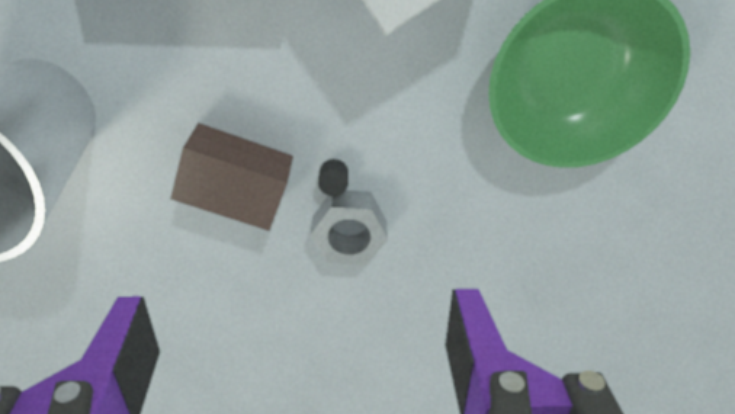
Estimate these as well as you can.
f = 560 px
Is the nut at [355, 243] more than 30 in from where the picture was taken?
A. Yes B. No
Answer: B
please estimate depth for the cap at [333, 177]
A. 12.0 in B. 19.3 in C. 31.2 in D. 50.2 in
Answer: A
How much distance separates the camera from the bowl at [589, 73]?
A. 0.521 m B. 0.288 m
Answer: B
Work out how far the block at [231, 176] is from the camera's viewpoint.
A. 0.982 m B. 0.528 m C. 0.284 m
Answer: C
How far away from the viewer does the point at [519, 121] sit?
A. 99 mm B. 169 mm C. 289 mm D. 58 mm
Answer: C
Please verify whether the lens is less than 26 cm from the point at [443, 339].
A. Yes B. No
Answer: B
